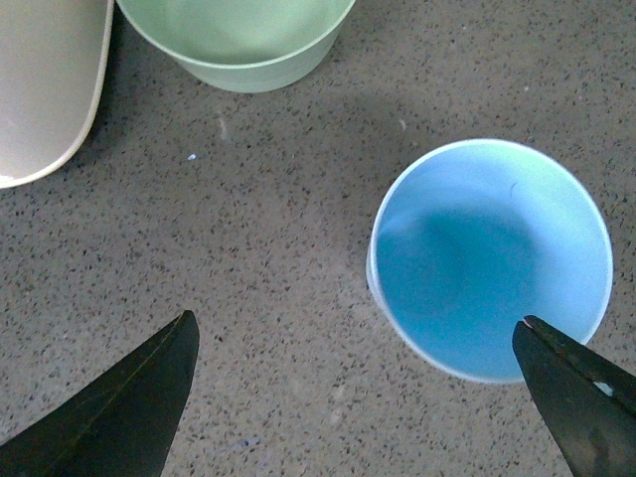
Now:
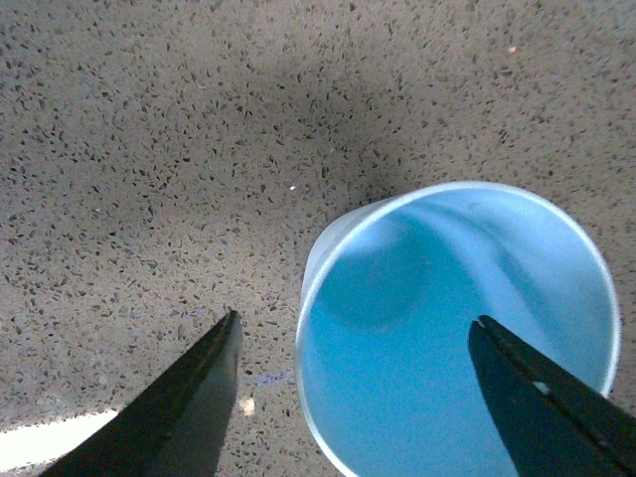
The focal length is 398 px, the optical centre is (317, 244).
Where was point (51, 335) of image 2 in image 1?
out of view
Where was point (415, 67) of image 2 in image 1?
out of view
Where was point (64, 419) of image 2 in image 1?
out of view
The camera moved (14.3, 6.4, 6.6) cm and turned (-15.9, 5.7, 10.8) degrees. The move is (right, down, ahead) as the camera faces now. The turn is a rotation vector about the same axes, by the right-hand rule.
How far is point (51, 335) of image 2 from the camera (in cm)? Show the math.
In image 1: out of view, so can't triangulate
Estimated depth ≈ 15.6 cm
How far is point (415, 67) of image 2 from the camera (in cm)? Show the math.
In image 1: out of view, so can't triangulate
Estimated depth ≈ 16.2 cm
